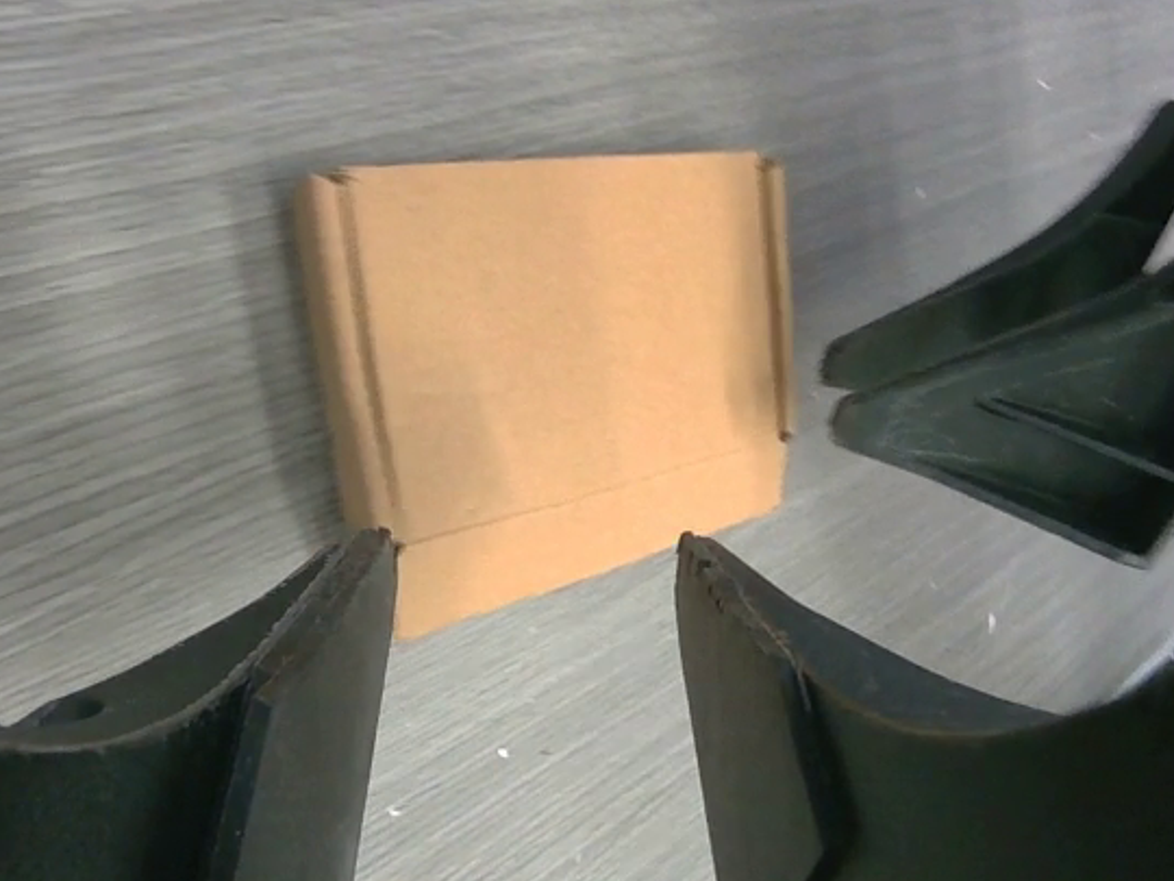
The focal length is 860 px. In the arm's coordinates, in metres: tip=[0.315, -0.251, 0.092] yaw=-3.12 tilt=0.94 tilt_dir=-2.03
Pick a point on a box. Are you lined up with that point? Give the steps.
Box: at (553, 340)
Going straight down, the gripper lands at: (410, 508)
Offset right in the image ≈ 0.036 m
Offset up in the image ≈ 0.039 m
Image right, in the arm's axes = (cos(yaw), sin(yaw)) = (cos(-3.12), sin(-3.12)) = (-1.000, -0.022)
Image up, in the arm's axes = (-sin(yaw), cos(yaw)) = (0.022, -1.000)
Move = offset right × image right + offset up × image up = 0.036 × (-1.000, -0.022) + 0.039 × (0.022, -1.000) = (-0.035, -0.040) m
Target = tip + move = (0.315, -0.251) + (-0.035, -0.040) = (0.280, -0.291) m
Length of the move = √((-0.035)² + (-0.040)²) = 0.053 m
Lined up (within 0.02 m)? 0.053 ≥ 0.02, so no
